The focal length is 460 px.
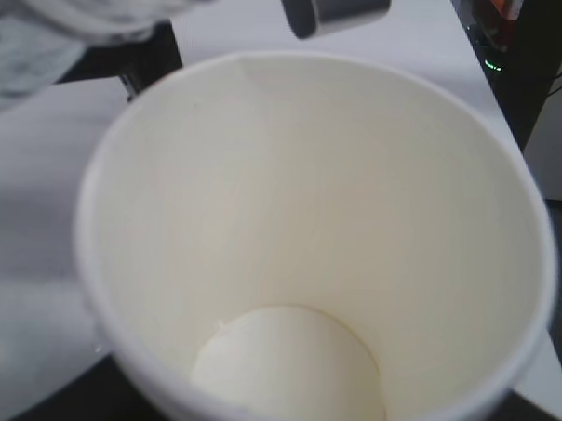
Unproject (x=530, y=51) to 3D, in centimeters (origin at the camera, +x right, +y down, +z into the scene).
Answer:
(63.7, -40.6, 116.3)

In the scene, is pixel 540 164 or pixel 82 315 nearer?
pixel 82 315

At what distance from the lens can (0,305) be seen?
0.660 feet

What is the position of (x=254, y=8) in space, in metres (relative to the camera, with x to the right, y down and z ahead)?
(-0.026, -0.202, 0.454)

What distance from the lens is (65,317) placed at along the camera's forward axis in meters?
0.197

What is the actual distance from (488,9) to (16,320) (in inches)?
74.83

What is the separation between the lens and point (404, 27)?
42.8 cm

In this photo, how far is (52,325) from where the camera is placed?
0.637 feet

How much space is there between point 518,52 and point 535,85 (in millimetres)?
156

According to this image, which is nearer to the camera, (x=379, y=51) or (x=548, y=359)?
(x=548, y=359)

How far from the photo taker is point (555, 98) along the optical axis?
1074 millimetres

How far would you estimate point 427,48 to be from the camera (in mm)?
395

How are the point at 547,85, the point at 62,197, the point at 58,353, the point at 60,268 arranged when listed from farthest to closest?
1. the point at 547,85
2. the point at 62,197
3. the point at 60,268
4. the point at 58,353

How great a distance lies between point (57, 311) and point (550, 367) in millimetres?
204

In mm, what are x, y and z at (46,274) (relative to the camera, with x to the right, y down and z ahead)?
(-108, 29, 213)

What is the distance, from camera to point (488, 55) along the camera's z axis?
1.588 meters

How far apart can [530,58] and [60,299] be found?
1279 millimetres

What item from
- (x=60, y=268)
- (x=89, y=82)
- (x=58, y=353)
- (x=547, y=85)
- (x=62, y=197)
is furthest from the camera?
(x=547, y=85)

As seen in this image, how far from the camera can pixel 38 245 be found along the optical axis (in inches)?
8.89

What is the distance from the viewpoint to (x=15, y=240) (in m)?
0.228

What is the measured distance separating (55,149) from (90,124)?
29mm

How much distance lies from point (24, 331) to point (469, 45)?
1.297 ft

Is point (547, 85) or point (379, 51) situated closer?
point (379, 51)
